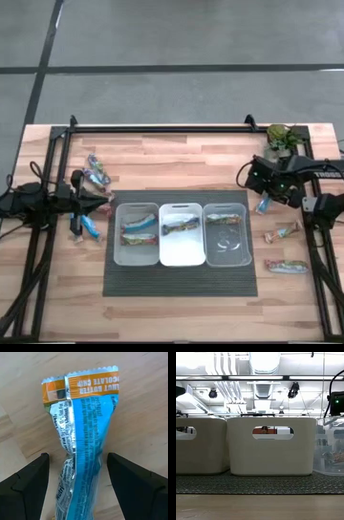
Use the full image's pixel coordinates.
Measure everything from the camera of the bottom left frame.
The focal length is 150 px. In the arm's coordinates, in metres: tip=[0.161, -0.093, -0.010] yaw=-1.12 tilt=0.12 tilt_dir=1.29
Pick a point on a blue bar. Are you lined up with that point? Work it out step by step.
Blue bar: at (82, 450)
Going straight down, the gripper lands at: (82, 461)
Error right in the picture ≈ -0.001 m
Error up in the picture ≈ 0.019 m
Picture right, in the arm's axes = (cos(yaw), sin(yaw)) = (cos(-1.12), sin(-1.12)) = (0.436, -0.900)
Picture up, in the arm's axes = (-sin(yaw), cos(yaw)) = (0.900, 0.436)
Move = error right × picture right + error up × picture up = -0.001 × (0.436, -0.900) + 0.019 × (0.900, 0.436) = (0.017, 0.009) m
Target = tip + move = (0.161, -0.093) + (0.017, 0.009) = (0.178, -0.084) m
Distance to move = √(0.017² + 0.009²) = 0.019 m
Lined up (within 0.02 m)? 0.019 < 0.02, so yes
